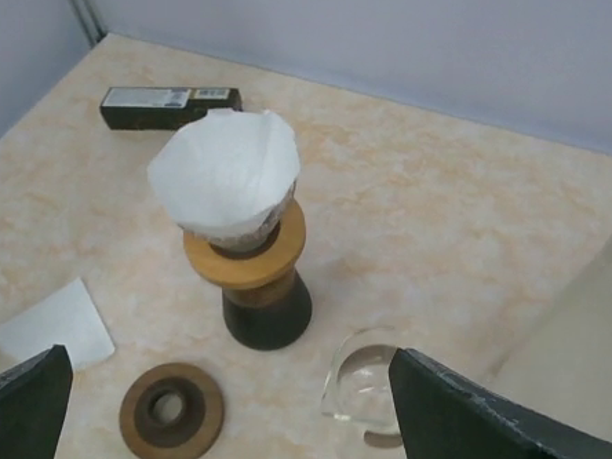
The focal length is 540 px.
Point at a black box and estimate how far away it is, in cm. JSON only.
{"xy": [128, 109], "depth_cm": 71.5}
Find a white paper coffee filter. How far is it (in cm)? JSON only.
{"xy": [226, 168], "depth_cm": 37.0}
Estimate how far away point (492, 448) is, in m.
0.09
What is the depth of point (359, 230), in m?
0.59
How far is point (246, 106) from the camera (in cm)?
73.3
